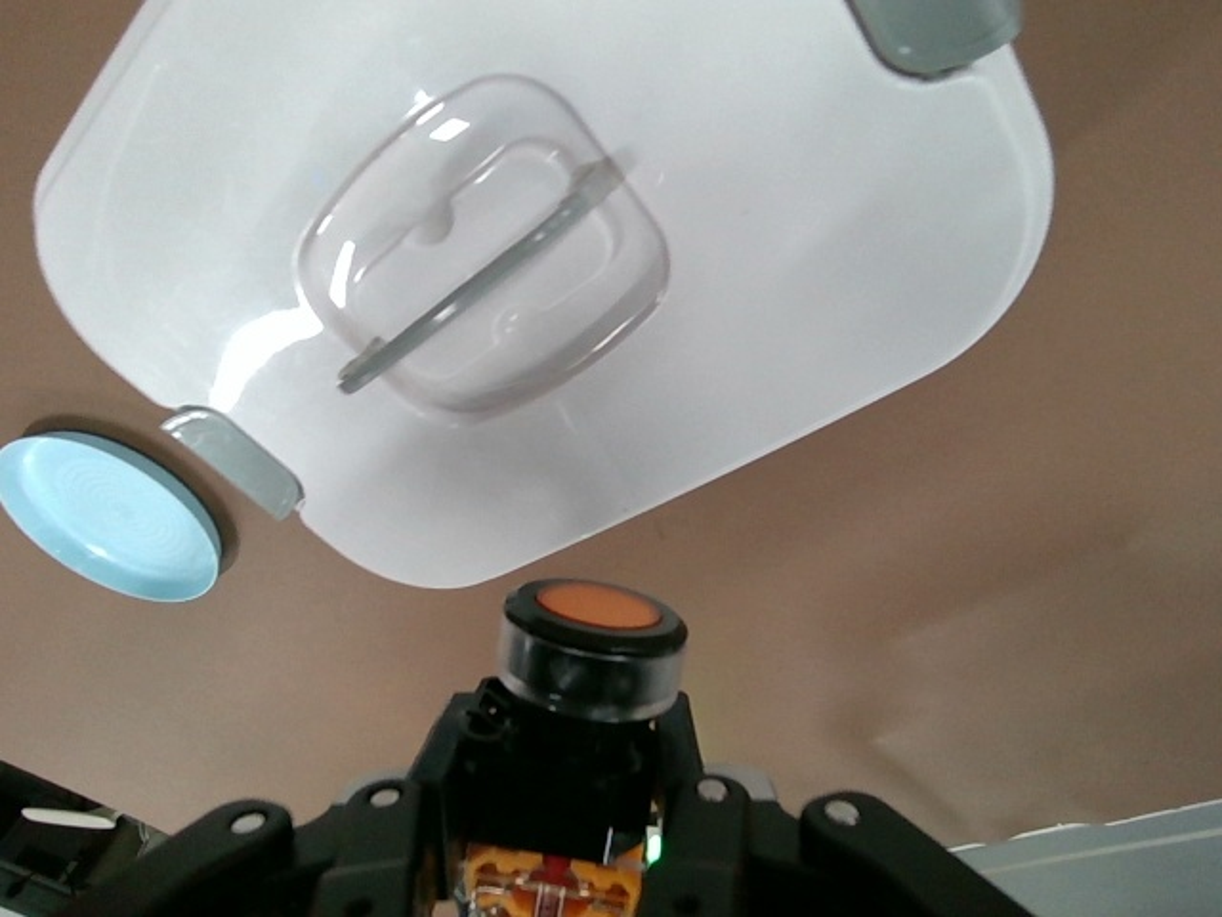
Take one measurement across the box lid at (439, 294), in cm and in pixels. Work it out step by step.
Real size ~ 34.7 cm
Endpoints: (54, 294), (1016, 294)
Size in pixels = 1016 - 54 = 962 px
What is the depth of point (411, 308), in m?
0.265
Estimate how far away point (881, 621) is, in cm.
54.8
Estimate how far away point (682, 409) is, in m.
0.274
